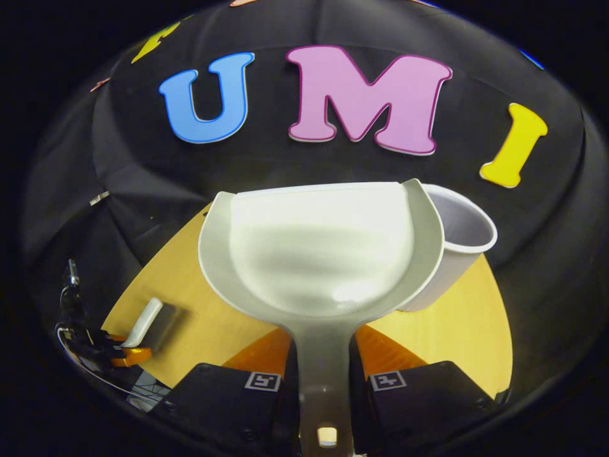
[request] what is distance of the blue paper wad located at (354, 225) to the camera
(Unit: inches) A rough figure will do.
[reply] not in frame
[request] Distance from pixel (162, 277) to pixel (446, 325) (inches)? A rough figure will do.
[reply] 19 in
